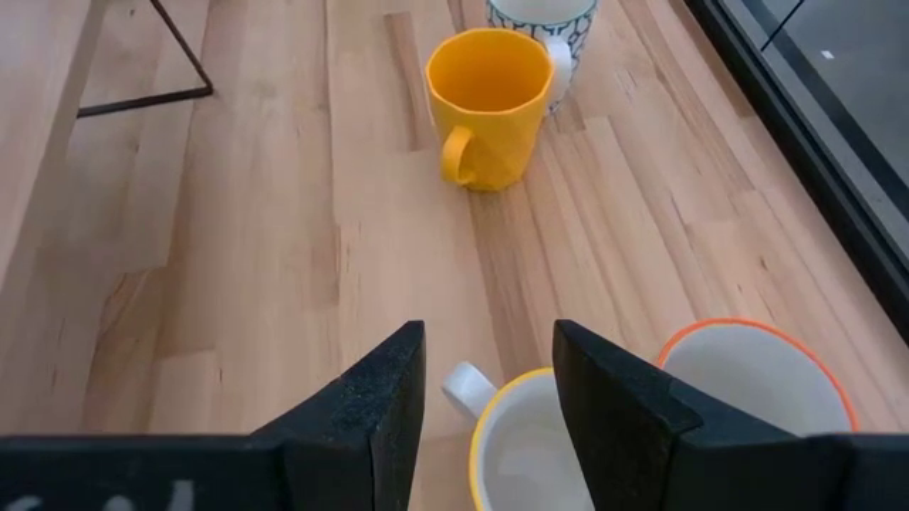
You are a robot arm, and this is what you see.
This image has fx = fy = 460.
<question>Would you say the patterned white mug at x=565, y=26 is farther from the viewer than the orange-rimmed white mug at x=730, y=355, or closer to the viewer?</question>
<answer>Farther.</answer>
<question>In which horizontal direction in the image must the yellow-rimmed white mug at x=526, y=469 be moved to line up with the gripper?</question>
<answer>Left.</answer>
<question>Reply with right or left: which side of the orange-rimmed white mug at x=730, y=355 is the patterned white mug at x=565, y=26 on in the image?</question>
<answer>Left.</answer>
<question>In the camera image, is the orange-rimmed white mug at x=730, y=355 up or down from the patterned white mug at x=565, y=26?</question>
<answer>Down.</answer>
